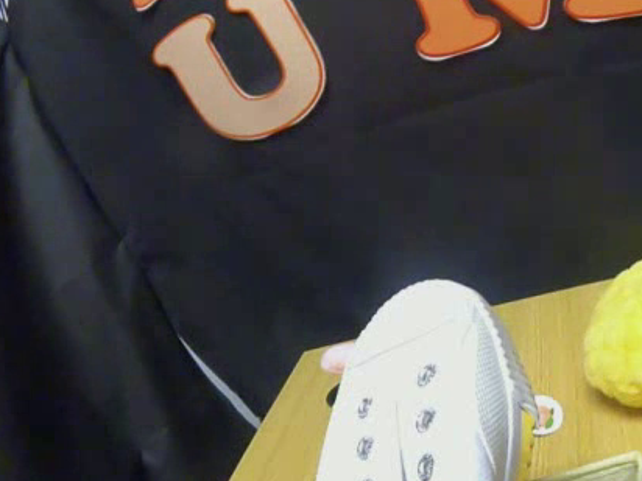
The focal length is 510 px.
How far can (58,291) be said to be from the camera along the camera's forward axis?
880 mm

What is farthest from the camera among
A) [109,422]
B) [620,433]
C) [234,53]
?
[109,422]

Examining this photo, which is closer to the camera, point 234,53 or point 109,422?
point 234,53

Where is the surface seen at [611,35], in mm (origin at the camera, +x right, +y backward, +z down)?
(337, -544, -335)

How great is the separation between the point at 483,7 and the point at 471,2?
0.72 inches

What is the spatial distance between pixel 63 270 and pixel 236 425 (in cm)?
54.0

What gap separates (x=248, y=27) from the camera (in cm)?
75.4

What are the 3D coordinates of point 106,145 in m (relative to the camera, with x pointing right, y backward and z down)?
(-0.438, -0.956, -0.237)

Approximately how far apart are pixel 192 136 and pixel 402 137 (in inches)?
14.85

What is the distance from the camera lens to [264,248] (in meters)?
0.923

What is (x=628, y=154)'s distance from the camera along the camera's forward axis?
59.6cm

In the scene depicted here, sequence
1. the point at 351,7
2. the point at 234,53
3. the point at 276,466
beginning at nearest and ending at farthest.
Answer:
the point at 276,466
the point at 351,7
the point at 234,53

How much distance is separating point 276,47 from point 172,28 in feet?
0.738

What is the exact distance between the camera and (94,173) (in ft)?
3.253

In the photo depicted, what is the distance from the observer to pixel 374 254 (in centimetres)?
83.6

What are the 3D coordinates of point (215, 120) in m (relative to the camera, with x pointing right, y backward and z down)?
(-0.188, -0.849, -0.239)

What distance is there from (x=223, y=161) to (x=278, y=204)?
13.5 cm

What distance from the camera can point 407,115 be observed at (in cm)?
71.4

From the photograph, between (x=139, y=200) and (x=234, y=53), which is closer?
(x=234, y=53)

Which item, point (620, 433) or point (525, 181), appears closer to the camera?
point (620, 433)

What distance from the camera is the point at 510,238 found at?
0.726 metres

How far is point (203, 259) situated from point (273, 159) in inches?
11.12

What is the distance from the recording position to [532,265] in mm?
725
